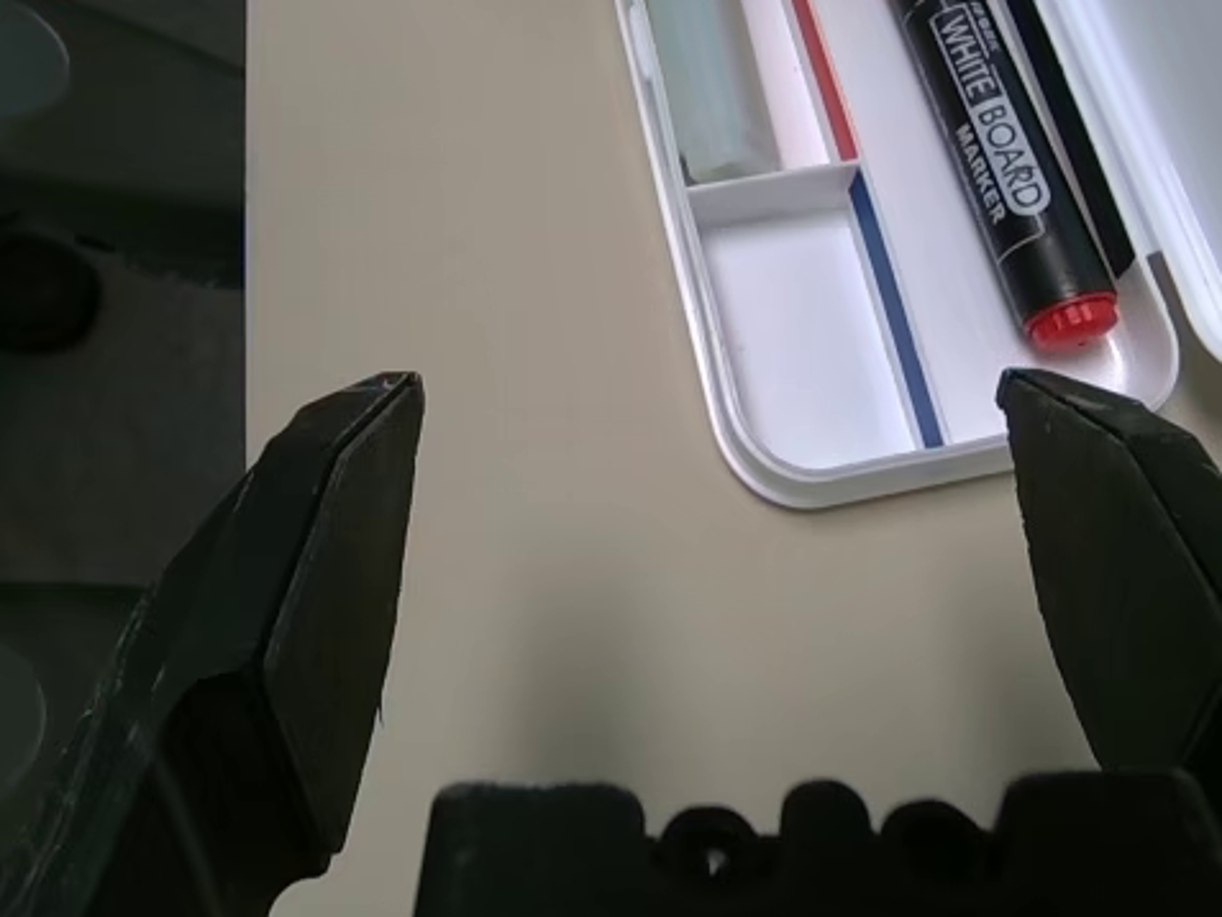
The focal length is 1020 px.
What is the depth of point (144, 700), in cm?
7.3
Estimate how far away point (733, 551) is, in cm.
18.5
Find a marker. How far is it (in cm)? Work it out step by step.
Pixel: (1049, 262)
Edges: (935, 117), (1021, 78)
Size in the image = sqrt((1021 - 935)^2 + (117 - 78)^2) = 94 px
Real size ≈ 1.8 cm
Depth = focal length * real size / size in the image = 1020 * 1.8 / 94 = 19.5 cm
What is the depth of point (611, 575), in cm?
18.3
